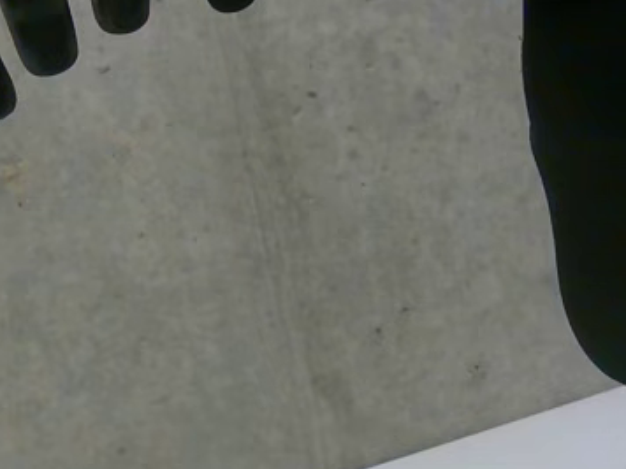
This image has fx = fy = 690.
The camera is separated from the surface at (78, 115) by 68.0 cm.
From the viewpoint of this photo, the surface at (58, 396) is 67.9 cm away.
The front-to-back separation from the surface at (67, 450) back to the surface at (451, 399) is 13.5 cm.
The vector from the surface at (78, 115) to the surface at (229, 239) has a length of 19.9 cm.
The surface at (23, 359) sits 66.8 cm from the camera.
As the crow flies, the surface at (58, 396) to the surface at (451, 399) is 44.4 cm.
The surface at (229, 239) sits 73.1 cm from the camera.
